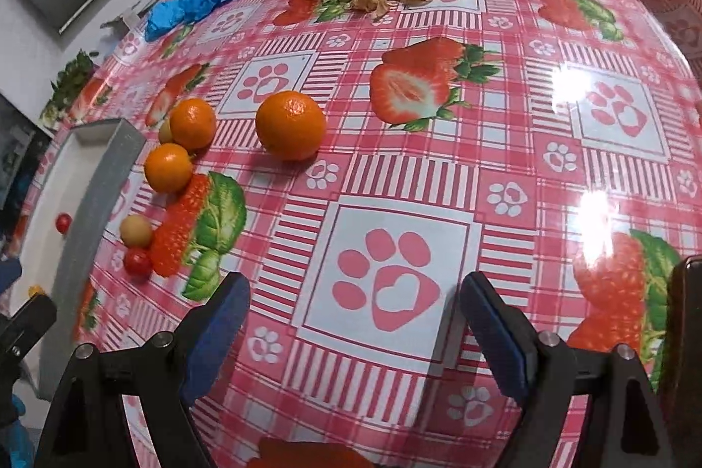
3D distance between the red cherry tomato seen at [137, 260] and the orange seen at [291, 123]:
13.4 centimetres.
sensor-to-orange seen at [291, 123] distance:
14.6 centimetres.
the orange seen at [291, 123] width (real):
3.7 centimetres.
